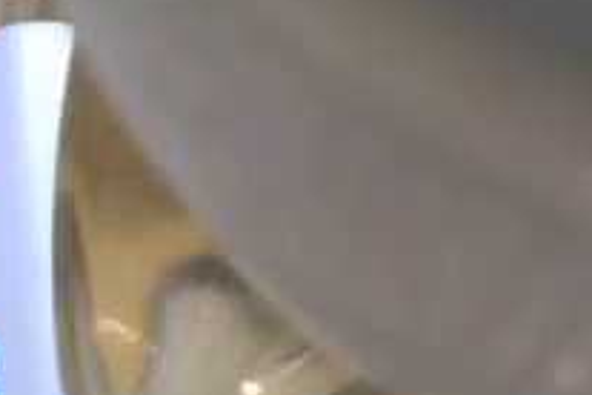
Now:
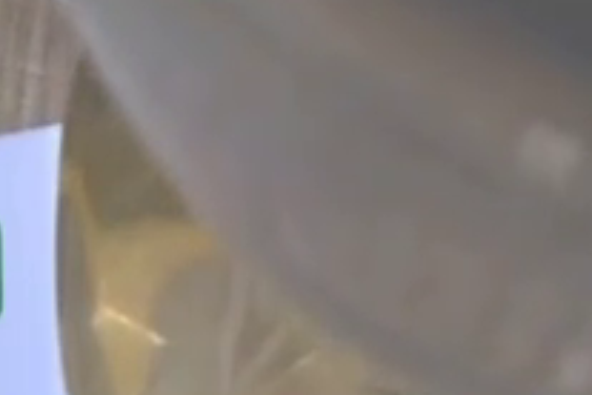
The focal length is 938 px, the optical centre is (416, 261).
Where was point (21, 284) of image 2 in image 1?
out of view
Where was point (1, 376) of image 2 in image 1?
out of view
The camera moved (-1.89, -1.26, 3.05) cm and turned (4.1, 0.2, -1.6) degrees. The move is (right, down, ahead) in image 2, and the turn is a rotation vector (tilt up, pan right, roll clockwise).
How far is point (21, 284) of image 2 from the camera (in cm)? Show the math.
Same point in image 1: out of view, so can't triangulate
Depth by eye ≈ 16.6 cm
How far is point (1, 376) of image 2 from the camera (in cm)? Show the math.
Same point in image 1: out of view, so can't triangulate
Depth by eye ≈ 16.5 cm
